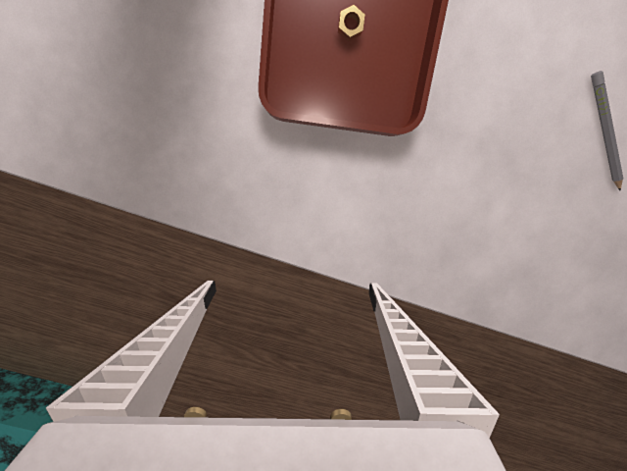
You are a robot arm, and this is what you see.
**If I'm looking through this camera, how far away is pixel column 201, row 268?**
109.4 centimeters.

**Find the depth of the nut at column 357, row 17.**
23.5 centimeters.

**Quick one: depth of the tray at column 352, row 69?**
25.0 centimeters.

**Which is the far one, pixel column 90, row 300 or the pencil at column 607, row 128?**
Pixel column 90, row 300.

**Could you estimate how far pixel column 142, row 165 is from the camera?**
26.7 centimeters.

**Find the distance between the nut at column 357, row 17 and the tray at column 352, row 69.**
3.6 centimeters.

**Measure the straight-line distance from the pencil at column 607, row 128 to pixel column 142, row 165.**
42.4 centimeters.

